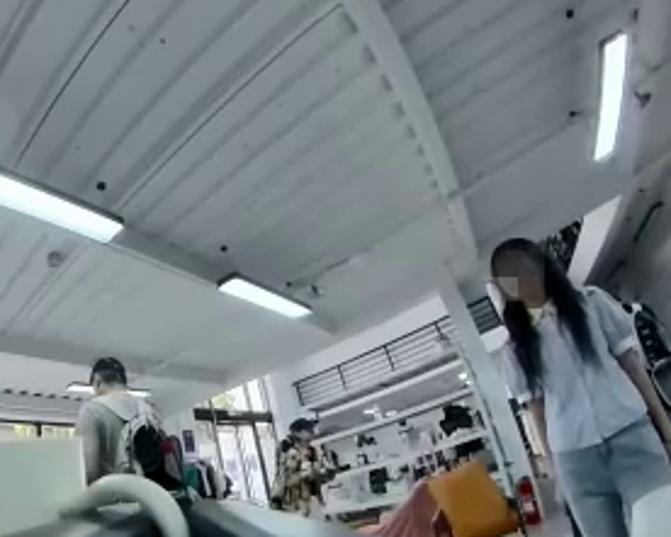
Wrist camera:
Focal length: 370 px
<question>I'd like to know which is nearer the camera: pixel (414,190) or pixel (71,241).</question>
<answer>pixel (71,241)</answer>
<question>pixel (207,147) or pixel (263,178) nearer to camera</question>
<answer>pixel (207,147)</answer>
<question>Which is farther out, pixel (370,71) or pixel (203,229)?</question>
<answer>pixel (203,229)</answer>
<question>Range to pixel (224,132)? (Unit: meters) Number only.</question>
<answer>2.11</answer>
